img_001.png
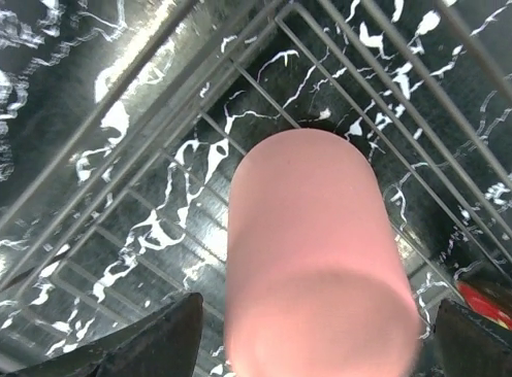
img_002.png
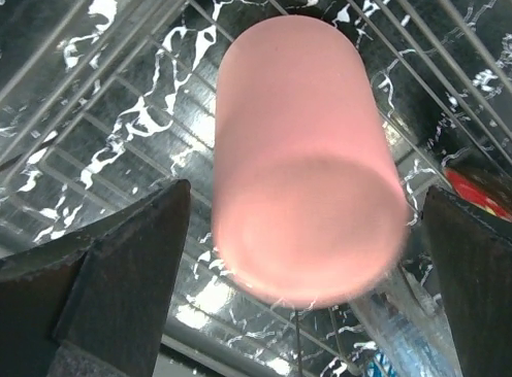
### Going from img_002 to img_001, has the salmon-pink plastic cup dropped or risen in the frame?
dropped

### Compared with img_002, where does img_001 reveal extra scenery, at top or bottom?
top

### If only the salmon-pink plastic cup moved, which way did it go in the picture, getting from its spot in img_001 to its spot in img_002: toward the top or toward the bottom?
toward the top

